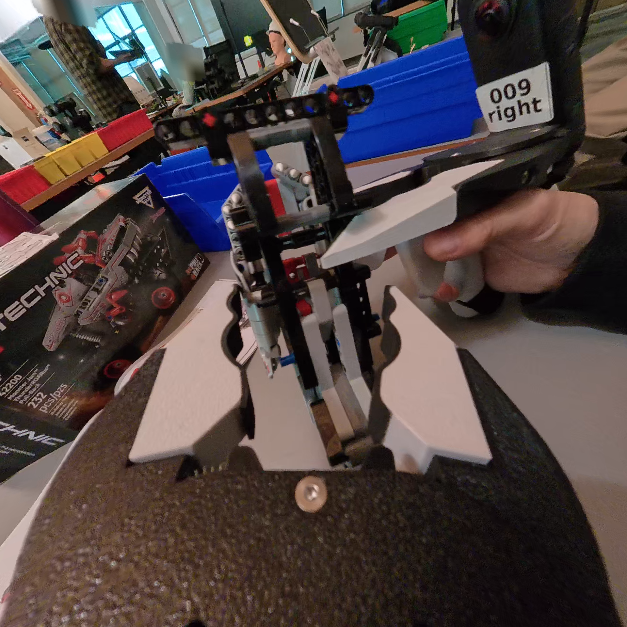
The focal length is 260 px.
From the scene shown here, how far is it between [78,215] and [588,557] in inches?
15.25

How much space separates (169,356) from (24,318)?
236mm

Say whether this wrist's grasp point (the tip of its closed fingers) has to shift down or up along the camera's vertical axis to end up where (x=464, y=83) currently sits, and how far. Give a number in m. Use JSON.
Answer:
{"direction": "up", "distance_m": 0.317}

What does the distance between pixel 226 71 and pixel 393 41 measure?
2.895 meters

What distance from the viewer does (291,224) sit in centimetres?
10.7

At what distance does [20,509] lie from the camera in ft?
0.750

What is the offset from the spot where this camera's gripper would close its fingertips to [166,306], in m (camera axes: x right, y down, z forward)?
(-0.192, 0.005, 0.191)

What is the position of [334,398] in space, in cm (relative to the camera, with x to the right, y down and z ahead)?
(1.1, 4.5, 13.8)

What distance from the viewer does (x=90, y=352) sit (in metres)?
0.265

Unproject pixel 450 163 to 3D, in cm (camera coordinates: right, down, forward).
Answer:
(8.3, -9.1, 16.0)

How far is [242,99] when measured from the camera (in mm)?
2794

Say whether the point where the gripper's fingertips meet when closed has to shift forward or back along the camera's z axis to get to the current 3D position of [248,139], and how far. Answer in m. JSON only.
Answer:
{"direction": "back", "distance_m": 0.054}

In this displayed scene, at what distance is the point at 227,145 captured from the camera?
101 millimetres

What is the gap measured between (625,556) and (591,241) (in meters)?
0.160

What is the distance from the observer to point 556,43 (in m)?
0.132

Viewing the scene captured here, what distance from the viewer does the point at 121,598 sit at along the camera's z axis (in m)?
0.038

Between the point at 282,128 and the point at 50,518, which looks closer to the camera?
the point at 50,518

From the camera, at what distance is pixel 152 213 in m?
0.326

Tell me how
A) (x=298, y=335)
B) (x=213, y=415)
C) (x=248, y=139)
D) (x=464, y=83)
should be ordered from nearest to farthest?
(x=213, y=415) < (x=248, y=139) < (x=298, y=335) < (x=464, y=83)

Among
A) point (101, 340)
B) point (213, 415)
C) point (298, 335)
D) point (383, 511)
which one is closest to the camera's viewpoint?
point (383, 511)

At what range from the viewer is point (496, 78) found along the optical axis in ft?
0.511

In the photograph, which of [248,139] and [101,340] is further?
[101,340]

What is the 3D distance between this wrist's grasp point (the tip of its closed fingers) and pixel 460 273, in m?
0.108

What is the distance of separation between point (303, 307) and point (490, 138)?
0.544ft

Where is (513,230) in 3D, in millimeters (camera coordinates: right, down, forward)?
(106, -44, 140)

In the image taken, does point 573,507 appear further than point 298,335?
No

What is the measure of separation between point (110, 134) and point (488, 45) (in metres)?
2.121
